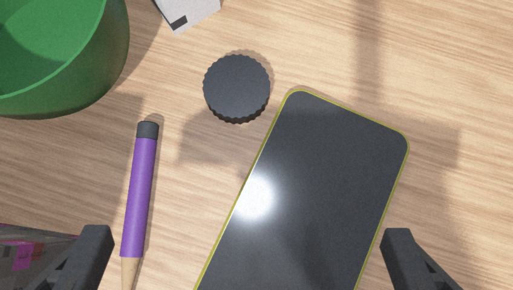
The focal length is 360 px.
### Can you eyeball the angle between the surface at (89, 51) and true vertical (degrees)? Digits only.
0

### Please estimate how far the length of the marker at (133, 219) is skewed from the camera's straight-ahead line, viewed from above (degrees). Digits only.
2

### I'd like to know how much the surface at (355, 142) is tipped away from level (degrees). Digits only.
0

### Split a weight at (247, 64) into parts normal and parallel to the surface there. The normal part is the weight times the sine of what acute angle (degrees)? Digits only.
90

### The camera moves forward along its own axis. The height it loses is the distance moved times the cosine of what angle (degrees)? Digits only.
12

